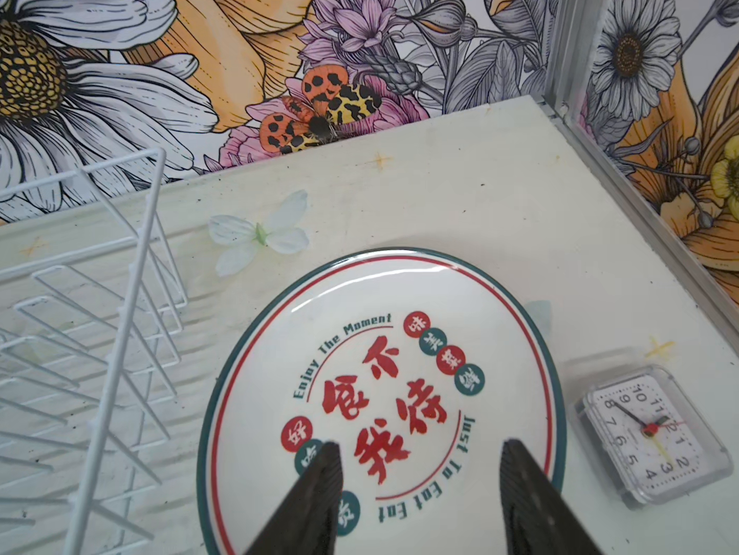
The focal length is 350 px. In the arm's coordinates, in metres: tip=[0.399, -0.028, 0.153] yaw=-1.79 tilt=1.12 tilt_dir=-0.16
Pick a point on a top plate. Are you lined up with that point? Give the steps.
Top plate: at (393, 359)
Where the gripper would land if lowered straight down: (442, 500)
Offset right in the image ~ -0.028 m
Offset up in the image ~ 0.073 m
Image right, in the arm's axes = (cos(yaw), sin(yaw)) = (cos(-1.79), sin(-1.79)) = (-0.217, -0.976)
Image up, in the arm's axes = (-sin(yaw), cos(yaw)) = (0.976, -0.217)
Move = offset right * image right + offset up * image up = -0.028 * (-0.217, -0.976) + 0.073 * (0.976, -0.217) = (0.077, 0.011) m
Goal = tip + move = (0.399, -0.028) + (0.077, 0.011) = (0.476, -0.017) m
Length of the move = sqrt(0.077**2 + 0.011**2) = 0.078 m
Lined up (within 0.02 m)? 0.078 >= 0.02, so no
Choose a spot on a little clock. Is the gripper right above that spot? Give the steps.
Little clock: at (666, 453)
Where the gripper would land if lowered straight down: (442, 500)
Offset right in the image ~ 0.121 m
Offset up in the image ~ 0.020 m
Image right, in the arm's axes = (cos(yaw), sin(yaw)) = (cos(-1.79), sin(-1.79)) = (-0.217, -0.976)
Image up, in the arm's axes = (-sin(yaw), cos(yaw)) = (0.976, -0.217)
Move = offset right * image right + offset up * image up = 0.121 * (-0.217, -0.976) + 0.020 * (0.976, -0.217) = (-0.007, -0.122) m
Goal = tip + move = (0.399, -0.028) + (-0.007, -0.122) = (0.392, -0.150) m
Length of the move = sqrt((-0.007)**2 + (-0.122)**2) = 0.122 m
Lined up (within 0.02 m)? 0.122 >= 0.02, so no
